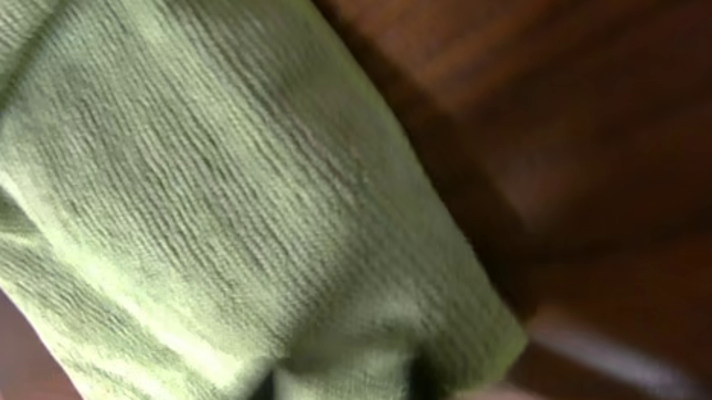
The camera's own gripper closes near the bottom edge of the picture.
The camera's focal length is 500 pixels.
What's the left-right and up-down distance between where the gripper is pointing and the cloth @ [214, 237]?

26 millimetres to the left and 24 millimetres up should do it.

What forward distance along the tool axis separates the fingertips from the cloth @ [214, 237]?

20 millimetres more.

